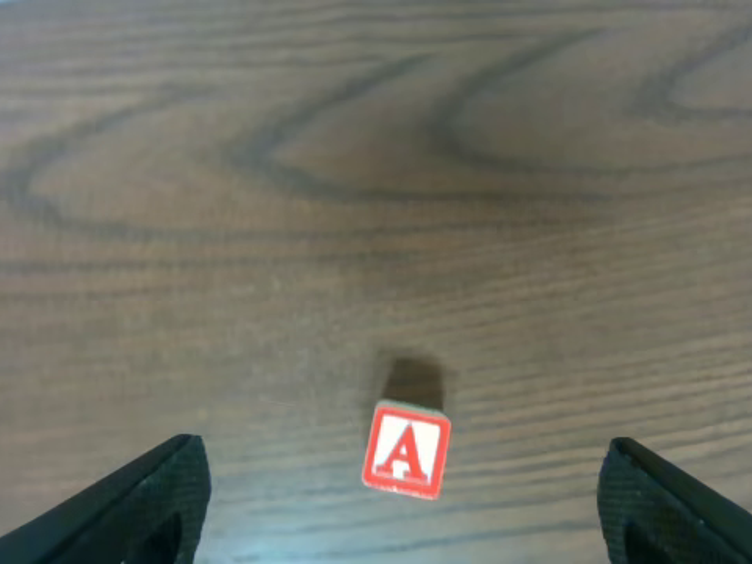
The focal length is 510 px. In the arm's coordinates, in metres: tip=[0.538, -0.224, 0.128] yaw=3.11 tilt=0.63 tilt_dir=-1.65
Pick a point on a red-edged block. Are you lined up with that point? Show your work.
Red-edged block: at (412, 430)
Going straight down, the gripper lands at: (386, 414)
Gap right in the picture ≈ 0.010 m
Gap up in the picture ≈ -0.006 m
Picture right, in the arm's axes = (cos(yaw), sin(yaw)) = (cos(3.11), sin(3.11)) = (-1.000, 0.032)
Picture up, in the arm's axes = (-sin(yaw), cos(yaw)) = (-0.032, -1.000)
Move = gap right · picture right + gap up · picture up = 0.010 · (-1.000, 0.032) + (-0.006) · (-0.032, -1.000) = (-0.010, 0.006) m
Target = tip + move = (0.538, -0.224) + (-0.010, 0.006) = (0.528, -0.218) m
Distance to move = √((-0.010)² + 0.006²) = 0.012 m
Lined up (within 0.02 m)? 0.012 < 0.02, so yes
